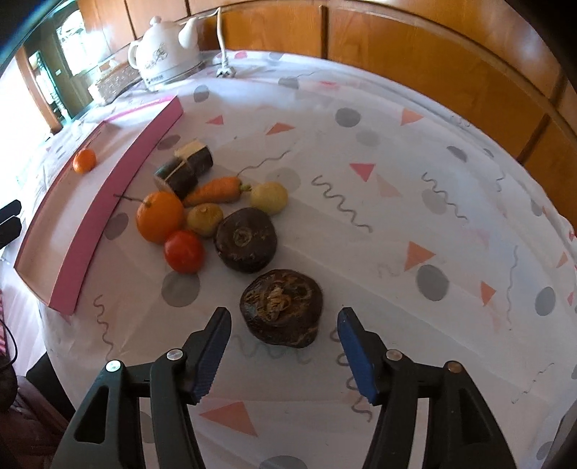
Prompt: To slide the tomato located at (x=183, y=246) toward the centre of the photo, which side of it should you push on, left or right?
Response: left

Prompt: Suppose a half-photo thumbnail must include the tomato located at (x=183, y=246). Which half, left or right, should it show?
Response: left

